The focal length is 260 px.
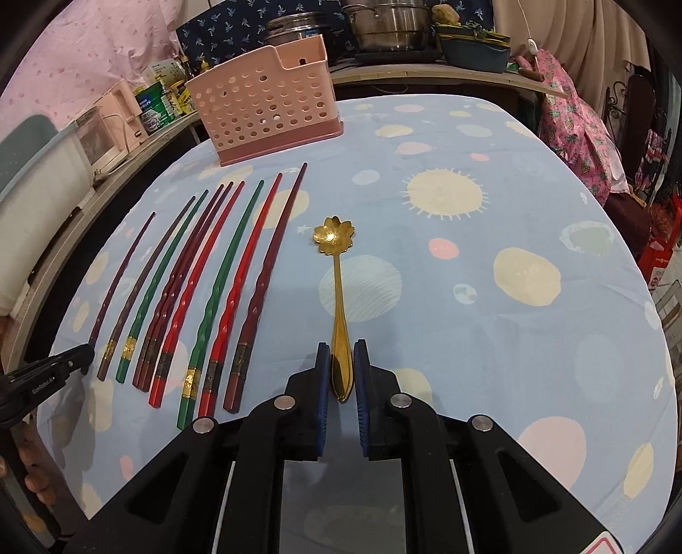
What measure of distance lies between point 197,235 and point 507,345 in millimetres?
263

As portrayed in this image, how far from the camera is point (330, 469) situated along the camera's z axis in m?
0.096

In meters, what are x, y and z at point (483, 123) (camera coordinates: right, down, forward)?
(0.192, -0.223, 0.273)

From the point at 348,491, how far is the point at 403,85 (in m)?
0.821

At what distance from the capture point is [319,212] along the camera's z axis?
0.203 m

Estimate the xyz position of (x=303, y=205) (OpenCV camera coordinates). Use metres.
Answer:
(-0.033, -0.068, 0.214)

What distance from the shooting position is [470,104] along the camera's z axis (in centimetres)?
33.5

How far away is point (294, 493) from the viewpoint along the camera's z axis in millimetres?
91

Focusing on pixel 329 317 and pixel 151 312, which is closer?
pixel 329 317

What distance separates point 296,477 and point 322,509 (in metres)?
0.019

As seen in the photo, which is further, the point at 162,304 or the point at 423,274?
the point at 162,304

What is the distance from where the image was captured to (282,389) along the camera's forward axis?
125mm

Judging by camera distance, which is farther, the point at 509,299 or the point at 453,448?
the point at 509,299

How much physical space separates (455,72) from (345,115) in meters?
0.397

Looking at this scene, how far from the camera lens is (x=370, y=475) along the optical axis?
92 mm

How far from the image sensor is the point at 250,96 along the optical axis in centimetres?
25.1

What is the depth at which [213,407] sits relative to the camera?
123 mm

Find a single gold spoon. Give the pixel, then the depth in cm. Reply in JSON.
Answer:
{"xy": [339, 298], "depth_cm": 15.0}

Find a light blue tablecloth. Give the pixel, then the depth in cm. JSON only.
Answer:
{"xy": [490, 324], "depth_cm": 12.0}
